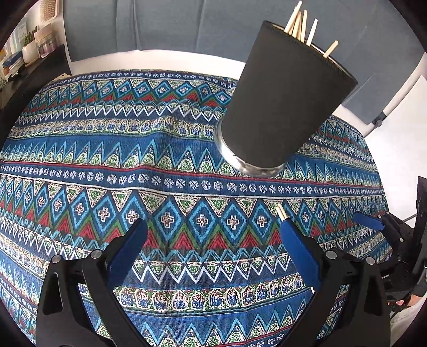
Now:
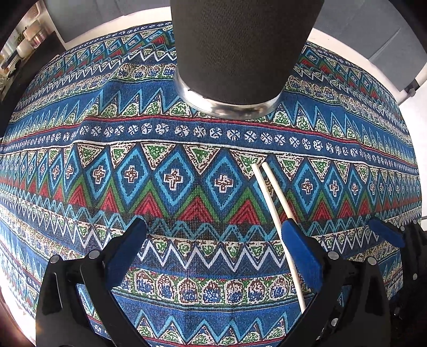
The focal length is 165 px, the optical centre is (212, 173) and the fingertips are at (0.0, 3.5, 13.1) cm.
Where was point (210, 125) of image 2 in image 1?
[248, 182]
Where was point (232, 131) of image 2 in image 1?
[262, 186]
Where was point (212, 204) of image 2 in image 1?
[257, 234]
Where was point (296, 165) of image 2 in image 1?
[298, 204]
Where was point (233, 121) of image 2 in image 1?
[261, 179]
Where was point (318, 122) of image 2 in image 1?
[308, 173]
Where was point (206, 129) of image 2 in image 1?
[246, 185]
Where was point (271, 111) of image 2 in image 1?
[281, 170]
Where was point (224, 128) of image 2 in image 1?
[257, 184]
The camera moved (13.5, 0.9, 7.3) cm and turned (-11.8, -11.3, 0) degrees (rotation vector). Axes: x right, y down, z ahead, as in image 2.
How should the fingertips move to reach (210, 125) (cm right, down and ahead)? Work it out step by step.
Same point in image 1: (248, 182)
Lens distortion: too large to triangulate
Depth by eye ≈ 11.6 cm
Right of the camera = (x - centre x) × depth / focal length = (210 - 212) × 11.6 / 165 = -0.1 cm
Down from the camera = (y - centre y) × depth / focal length = (125 - 173) × 11.6 / 165 = -3.4 cm
Offset = (right, down, depth) - fingertips = (-0.1, -3.4, 11.6) - (0.0, 3.5, 13.1) = (-0.1, -6.9, -1.5) cm
Between the fingers? no
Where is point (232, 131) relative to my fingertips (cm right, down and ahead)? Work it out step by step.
Same point in image 1: (262, 186)
Lens distortion: too large to triangulate
Depth by eye ≈ 11.5 cm
Right of the camera ≈ 1.4 cm
Down from the camera ≈ -3.1 cm
Offset = (right, down, depth) - fingertips = (1.4, -3.1, 11.5) - (0.0, 3.5, 13.1) = (1.4, -6.6, -1.6) cm
Between the fingers? no
